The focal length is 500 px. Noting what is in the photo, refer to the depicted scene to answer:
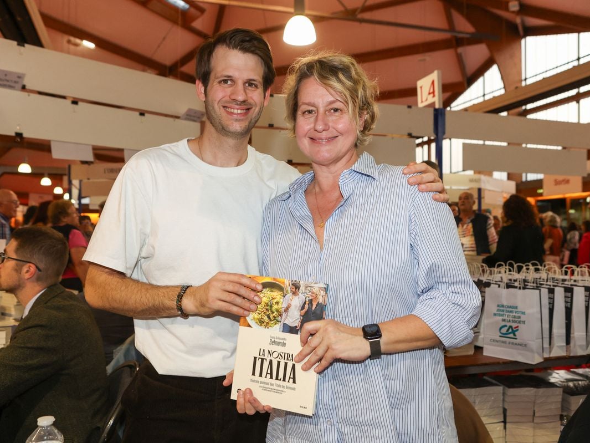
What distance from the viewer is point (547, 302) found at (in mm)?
3150

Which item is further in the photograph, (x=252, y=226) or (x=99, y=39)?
(x=99, y=39)

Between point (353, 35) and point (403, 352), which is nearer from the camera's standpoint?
point (403, 352)

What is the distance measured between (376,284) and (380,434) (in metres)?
0.40

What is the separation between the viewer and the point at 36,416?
2.20m

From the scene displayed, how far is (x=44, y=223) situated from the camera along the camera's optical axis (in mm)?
6079

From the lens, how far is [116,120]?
15.1 feet

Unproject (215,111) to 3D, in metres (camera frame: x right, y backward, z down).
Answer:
(-0.28, -1.78, -0.39)

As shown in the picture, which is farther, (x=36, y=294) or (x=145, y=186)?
(x=36, y=294)

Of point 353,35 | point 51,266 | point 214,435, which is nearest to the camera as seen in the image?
point 214,435

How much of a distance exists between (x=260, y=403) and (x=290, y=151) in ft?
13.7

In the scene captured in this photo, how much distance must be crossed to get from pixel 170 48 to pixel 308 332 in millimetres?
13016

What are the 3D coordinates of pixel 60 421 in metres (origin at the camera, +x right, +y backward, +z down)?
(-1.03, -2.21, 0.88)

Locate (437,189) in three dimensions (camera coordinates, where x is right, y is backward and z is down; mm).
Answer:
(407, -1429, -92)

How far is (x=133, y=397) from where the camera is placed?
1.70m

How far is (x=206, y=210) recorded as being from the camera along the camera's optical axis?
1701 mm

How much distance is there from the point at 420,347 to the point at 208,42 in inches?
50.6

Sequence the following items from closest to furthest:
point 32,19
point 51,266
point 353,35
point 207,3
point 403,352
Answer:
point 403,352 < point 51,266 < point 32,19 < point 207,3 < point 353,35

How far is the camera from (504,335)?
310 centimetres

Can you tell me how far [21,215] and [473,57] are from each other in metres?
19.0

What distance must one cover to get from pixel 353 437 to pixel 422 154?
21.5 meters

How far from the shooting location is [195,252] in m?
1.66

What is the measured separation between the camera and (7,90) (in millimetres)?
3916
